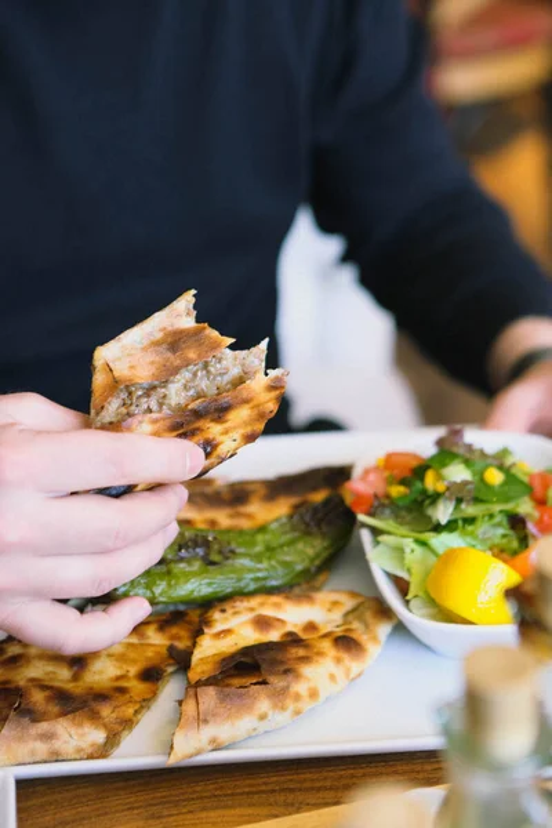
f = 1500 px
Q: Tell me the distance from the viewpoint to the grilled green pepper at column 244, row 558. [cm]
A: That's 74.0 cm.
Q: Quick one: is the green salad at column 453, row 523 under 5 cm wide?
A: No
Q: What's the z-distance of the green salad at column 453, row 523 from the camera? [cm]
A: About 75.0 cm from the camera.
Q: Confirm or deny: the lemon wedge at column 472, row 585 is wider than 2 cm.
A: Yes
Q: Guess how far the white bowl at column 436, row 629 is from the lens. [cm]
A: 67.3 cm.
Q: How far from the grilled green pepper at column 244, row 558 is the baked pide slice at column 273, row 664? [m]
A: Approximately 0.089 m.
